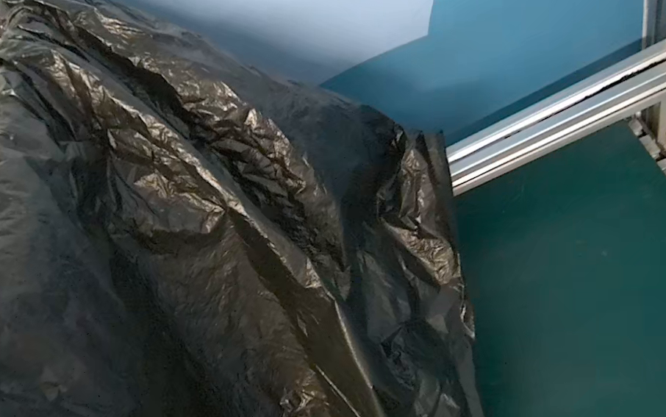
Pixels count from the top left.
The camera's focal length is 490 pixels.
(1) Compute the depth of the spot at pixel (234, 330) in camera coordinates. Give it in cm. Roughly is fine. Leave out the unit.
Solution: 26
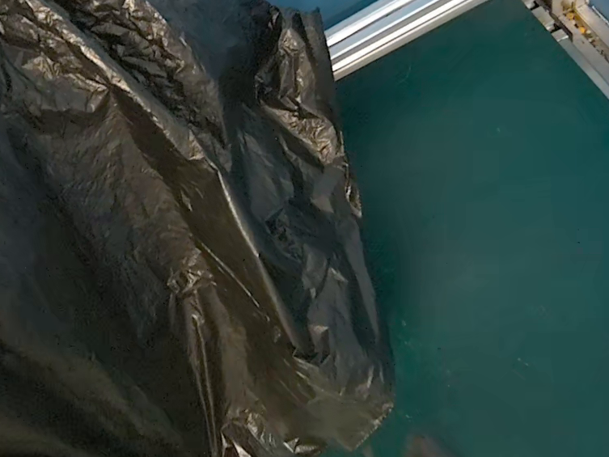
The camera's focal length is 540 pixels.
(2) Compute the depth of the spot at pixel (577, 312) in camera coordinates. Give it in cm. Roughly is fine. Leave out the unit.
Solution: 45
